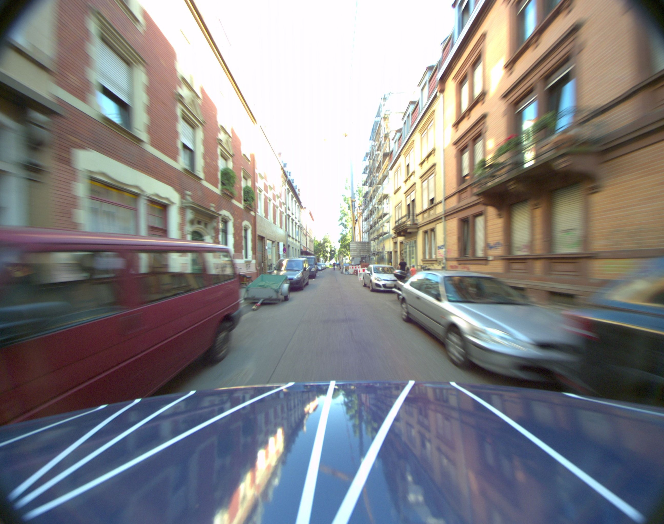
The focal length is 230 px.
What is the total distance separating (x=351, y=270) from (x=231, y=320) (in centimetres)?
2769

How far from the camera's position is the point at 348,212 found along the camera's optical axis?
7561 centimetres

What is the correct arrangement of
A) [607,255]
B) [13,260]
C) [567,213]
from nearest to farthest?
[13,260] < [607,255] < [567,213]

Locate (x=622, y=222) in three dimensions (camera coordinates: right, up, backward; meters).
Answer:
(6.26, 0.90, -5.05)

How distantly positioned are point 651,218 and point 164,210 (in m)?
12.8

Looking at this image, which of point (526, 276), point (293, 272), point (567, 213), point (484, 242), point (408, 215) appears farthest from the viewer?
point (408, 215)

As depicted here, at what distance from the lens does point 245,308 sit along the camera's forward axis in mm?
8616

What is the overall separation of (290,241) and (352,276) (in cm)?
1077

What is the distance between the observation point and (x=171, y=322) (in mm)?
2551

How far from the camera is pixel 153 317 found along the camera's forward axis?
7.89 feet

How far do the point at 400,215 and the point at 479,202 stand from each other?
13010 mm

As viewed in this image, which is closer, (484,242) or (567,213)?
(567,213)

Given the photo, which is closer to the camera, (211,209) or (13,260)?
(13,260)

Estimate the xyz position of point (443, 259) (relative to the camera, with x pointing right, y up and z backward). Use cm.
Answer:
(624, 30, -1327)

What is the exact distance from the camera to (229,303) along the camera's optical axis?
4043 mm

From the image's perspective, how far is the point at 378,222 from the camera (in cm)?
2952

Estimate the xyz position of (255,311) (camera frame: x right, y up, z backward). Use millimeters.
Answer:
(-2661, -1594, -7911)

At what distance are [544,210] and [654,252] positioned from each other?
2663 millimetres

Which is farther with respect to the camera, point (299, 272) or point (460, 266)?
point (299, 272)

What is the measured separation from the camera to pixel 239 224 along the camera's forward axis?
1437 centimetres

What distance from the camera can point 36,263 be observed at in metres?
1.53

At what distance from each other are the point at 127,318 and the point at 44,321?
22.7 inches

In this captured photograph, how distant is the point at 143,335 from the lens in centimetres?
217
